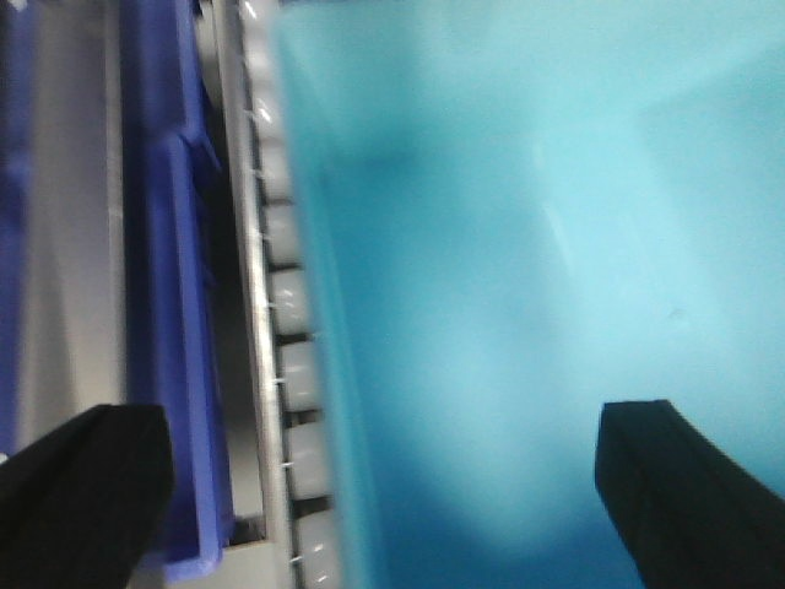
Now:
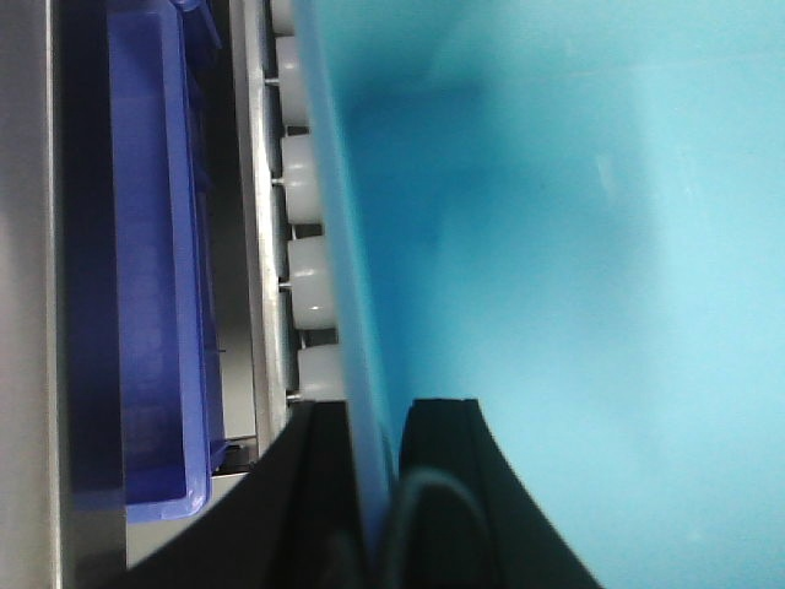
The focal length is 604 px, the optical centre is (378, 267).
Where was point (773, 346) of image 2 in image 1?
[634, 325]
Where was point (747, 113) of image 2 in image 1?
[600, 174]
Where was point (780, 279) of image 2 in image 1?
[633, 279]
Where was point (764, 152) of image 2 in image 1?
[613, 198]
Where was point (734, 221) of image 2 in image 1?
[598, 244]
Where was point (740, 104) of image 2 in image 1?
[595, 169]
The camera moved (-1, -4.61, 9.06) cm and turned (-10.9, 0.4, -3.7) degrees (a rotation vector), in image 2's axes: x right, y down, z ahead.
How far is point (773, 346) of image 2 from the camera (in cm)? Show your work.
Match in image 1: (634, 325)
Lens distortion: small
With the camera's turn undone = (634, 325) rotated by (10.9, -0.4, 3.7) degrees = (628, 226)
Parallax in x = 628 - 773 = -145 px
Pixels from centre = 628 - 378 = 250 px
Depth = (focal length * move right - pixels from centre * move ahead) / parallax = (604 * (-1) - 250 * 9.06) / (-145) = (-604 - 2265) / (-145) = -2869 / (-145) = 19.8 cm
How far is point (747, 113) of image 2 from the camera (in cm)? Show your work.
Match in image 1: (600, 174)
Lens distortion: small
With the camera's turn undone = (600, 174) rotated by (10.9, -0.4, 3.7) degrees = (615, 67)
Parallax in x = 615 - 747 = -132 px
Pixels from centre = 615 - 378 = 237 px
Depth = (focal length * move right - pixels from centre * move ahead) / parallax = (604 * (-1) - 237 * 9.06) / (-132) = (-604 - 2147.22) / (-132) = -2751.22 / (-132) = 20.8 cm
